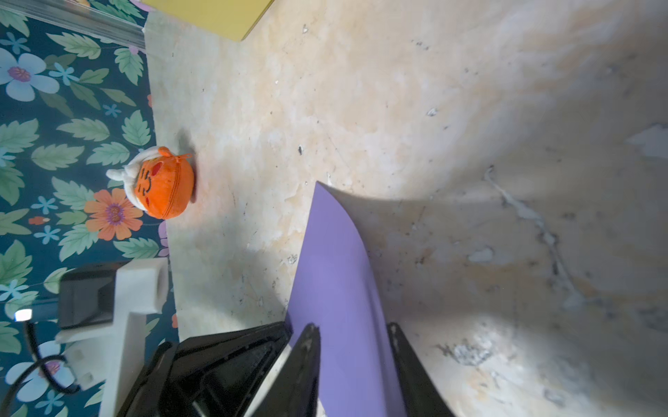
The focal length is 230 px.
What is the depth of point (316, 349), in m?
0.09
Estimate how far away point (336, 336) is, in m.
0.17
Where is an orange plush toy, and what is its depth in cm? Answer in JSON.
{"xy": [156, 177], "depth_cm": 31.2}
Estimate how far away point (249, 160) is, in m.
0.24
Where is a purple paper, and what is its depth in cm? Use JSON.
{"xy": [335, 300], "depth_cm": 16.9}
